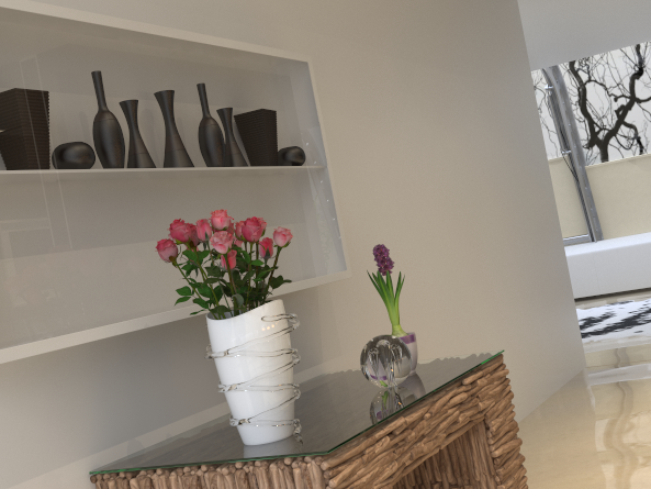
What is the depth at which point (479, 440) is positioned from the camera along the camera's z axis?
11.2 ft

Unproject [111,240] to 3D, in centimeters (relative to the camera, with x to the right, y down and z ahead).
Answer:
(-60, -1, 275)

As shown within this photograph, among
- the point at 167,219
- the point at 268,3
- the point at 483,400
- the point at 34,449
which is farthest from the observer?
the point at 268,3

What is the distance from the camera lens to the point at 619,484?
13.8 feet

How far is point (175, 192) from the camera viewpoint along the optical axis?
3.04 meters

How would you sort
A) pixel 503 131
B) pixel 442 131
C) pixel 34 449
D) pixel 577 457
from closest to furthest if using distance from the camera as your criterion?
pixel 34 449 → pixel 577 457 → pixel 442 131 → pixel 503 131

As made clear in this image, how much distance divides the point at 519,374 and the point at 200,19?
133 inches

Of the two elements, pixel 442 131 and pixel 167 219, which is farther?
pixel 442 131

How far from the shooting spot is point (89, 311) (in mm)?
2633

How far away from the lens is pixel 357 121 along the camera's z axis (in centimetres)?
464

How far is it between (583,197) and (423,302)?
26.8 ft

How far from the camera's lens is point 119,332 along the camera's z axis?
2718 mm

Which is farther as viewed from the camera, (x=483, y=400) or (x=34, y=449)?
(x=483, y=400)

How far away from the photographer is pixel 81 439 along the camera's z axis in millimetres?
2765

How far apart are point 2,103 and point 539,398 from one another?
15.2 ft

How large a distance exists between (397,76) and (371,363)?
2389 millimetres

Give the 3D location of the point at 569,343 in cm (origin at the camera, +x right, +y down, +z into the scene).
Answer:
(181, 73, 714)

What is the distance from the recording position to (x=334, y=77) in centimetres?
451

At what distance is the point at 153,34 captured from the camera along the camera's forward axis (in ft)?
10.1

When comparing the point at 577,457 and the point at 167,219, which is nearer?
the point at 167,219

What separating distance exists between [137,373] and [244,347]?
0.57 metres

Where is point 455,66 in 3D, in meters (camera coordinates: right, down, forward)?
(0.80, -1.10, 5.98)

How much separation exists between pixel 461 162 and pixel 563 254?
2.01 meters
